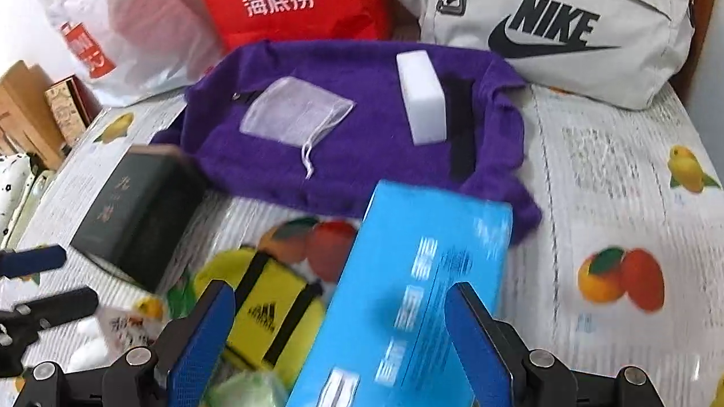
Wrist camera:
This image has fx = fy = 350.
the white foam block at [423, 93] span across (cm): 3
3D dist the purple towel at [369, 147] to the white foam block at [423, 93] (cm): 7
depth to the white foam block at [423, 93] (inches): 11
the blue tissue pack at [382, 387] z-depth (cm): 14
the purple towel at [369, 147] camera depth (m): 0.32
